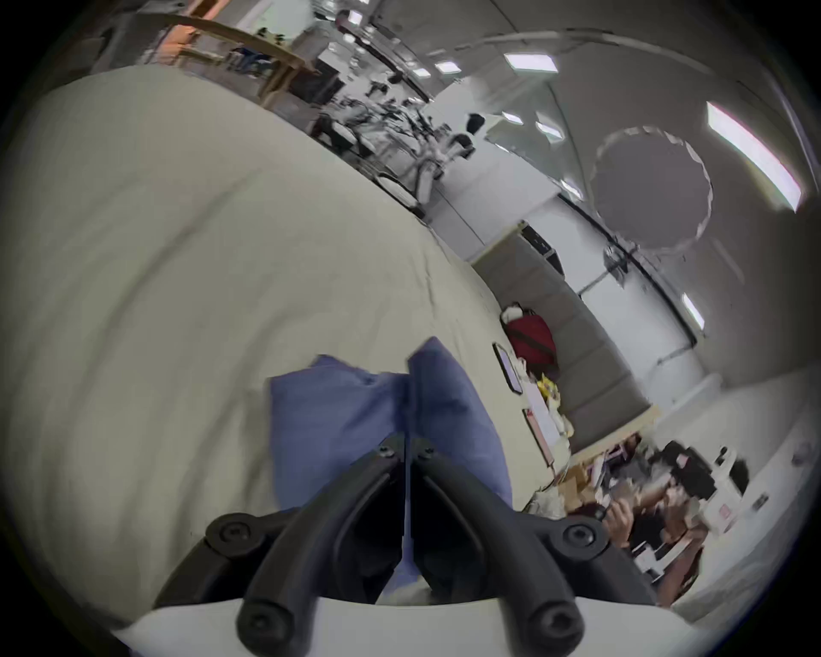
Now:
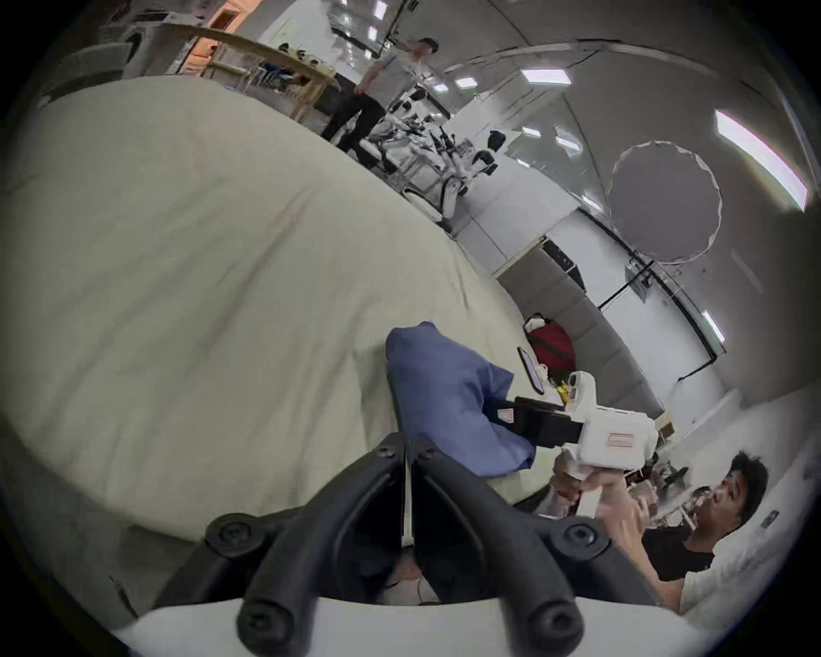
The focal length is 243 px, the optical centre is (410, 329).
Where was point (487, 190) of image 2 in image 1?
[464, 174]
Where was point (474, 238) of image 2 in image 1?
[449, 223]
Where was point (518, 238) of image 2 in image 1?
[496, 223]
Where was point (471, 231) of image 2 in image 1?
[446, 216]
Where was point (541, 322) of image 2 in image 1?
[519, 312]
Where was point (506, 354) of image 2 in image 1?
[476, 351]
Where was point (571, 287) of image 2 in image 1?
[551, 274]
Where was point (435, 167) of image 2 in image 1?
[410, 151]
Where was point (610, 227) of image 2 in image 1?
[590, 213]
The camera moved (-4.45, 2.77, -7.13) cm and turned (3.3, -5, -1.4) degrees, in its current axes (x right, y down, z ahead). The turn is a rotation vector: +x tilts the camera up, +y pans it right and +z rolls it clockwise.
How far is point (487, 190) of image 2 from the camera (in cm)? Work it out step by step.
Match in image 1: (464, 174)
Lens distortion: too large to triangulate
Depth by eye ≈ 323.0 cm
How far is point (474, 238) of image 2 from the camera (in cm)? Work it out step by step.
Match in image 1: (449, 223)
Lens distortion: small
With the camera's turn undone = (449, 223) rotated by (-3.3, 5, 1.4) degrees = (472, 239)
Shift in x = 472 - 474 = -2 px, too small to triangulate
Depth by eye ≈ 323.1 cm
